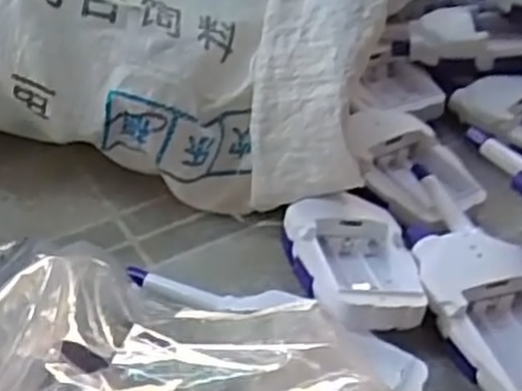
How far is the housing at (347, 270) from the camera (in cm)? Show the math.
Opposite edges: (290, 261), (415, 261)
Actual size ≈ 6.9 cm
Apparent size = 415 - 290 = 125 px
Focal length ≈ 790 px
Depth = focal length * actual size / apparent size = 790 * 6.9 / 125 = 43.6 cm
